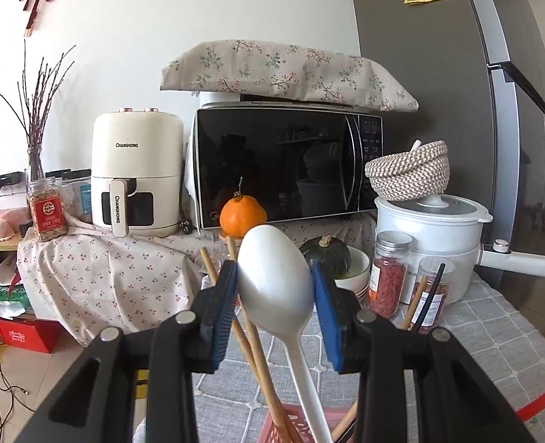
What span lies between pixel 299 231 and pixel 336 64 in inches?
15.57

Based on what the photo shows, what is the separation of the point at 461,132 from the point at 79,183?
38.94 inches

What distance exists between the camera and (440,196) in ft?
1.33

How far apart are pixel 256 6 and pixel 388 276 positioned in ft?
3.05

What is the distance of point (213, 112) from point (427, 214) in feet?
1.38

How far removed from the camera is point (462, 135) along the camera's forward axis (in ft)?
1.63

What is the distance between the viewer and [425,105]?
1.943ft

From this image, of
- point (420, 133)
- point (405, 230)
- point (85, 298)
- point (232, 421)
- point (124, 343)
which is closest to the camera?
point (124, 343)

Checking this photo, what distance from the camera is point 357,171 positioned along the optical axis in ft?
1.90

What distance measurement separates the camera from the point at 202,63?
1.280 feet

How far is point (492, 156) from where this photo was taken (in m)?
0.42

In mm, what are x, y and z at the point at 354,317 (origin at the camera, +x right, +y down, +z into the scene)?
(27, 31, 77)

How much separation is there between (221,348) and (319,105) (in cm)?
54.5

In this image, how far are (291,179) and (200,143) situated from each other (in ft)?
0.67

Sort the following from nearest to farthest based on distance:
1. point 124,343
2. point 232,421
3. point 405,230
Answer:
point 124,343 → point 232,421 → point 405,230

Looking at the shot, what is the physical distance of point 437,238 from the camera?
1.114 feet

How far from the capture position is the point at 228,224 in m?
0.42

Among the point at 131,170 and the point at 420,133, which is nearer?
the point at 131,170

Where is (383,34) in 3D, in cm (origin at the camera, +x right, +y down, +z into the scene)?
(39.1, -64.8, 65.9)

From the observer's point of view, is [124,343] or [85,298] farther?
[85,298]

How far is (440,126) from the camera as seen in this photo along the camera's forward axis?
56.1 cm

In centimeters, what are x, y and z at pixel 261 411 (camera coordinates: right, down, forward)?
(-1.3, 21.4, 23.1)
